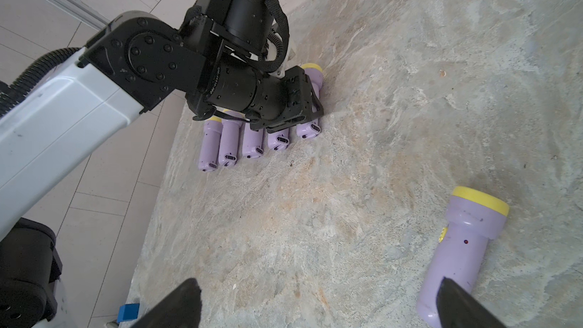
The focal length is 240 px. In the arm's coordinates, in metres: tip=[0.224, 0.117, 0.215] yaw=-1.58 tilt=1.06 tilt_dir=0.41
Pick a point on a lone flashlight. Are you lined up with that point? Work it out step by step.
Lone flashlight: at (462, 246)
Going straight down, the gripper lands at: (429, 284)
Gap right in the picture ≈ 0.036 m
Gap up in the picture ≈ 0.029 m
Picture right, in the arm's axes = (cos(yaw), sin(yaw)) = (cos(-1.58), sin(-1.58)) = (-0.009, -1.000)
Picture up, in the arm's axes = (-sin(yaw), cos(yaw)) = (1.000, -0.009)
Move = gap right * picture right + gap up * picture up = 0.036 * (-0.009, -1.000) + 0.029 * (1.000, -0.009) = (0.029, -0.036) m
Target = tip + move = (0.224, 0.117) + (0.029, -0.036) = (0.253, 0.081) m
Length of the move = sqrt(0.029^2 + (-0.036)^2) = 0.046 m
Lined up (within 0.02 m)? 0.046 >= 0.02, so no
